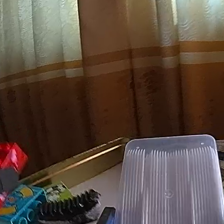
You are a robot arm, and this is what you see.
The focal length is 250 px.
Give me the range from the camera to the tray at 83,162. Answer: Maybe 14.2 inches.
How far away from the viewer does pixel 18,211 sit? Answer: The camera is 9.2 inches from pixel 18,211.
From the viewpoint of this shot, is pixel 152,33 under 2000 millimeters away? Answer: Yes
